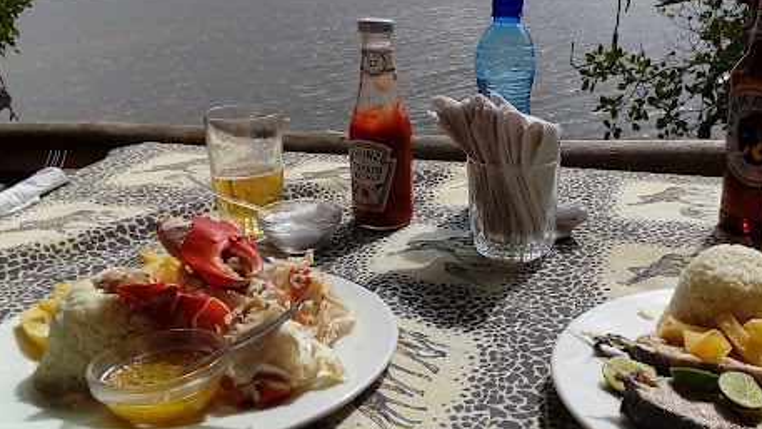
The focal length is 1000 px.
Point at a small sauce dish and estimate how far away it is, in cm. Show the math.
Position in the image: (159, 378)
Edges: (90, 391), (227, 363)
Apparent size = √((227 - 90)² + (391 - 363)²) = 140 px
Actual size ≈ 9.2 cm
Distance = focal length × actual size / apparent size = 1000 × 9.2 / 140 = 65.7 cm
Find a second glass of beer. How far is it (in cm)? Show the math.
Position in the image: (245, 159)
Edges: (242, 105), (250, 234)
Apparent size = √((250 - 242)² + (234 - 105)²) = 129 px
Actual size ≈ 13.4 cm
Distance = focal length × actual size / apparent size = 1000 × 13.4 / 129 = 103.9 cm
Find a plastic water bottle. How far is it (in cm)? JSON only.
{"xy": [506, 52], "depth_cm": 109.6}
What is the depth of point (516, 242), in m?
0.93
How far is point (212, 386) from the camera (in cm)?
65.7
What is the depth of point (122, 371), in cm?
67.6
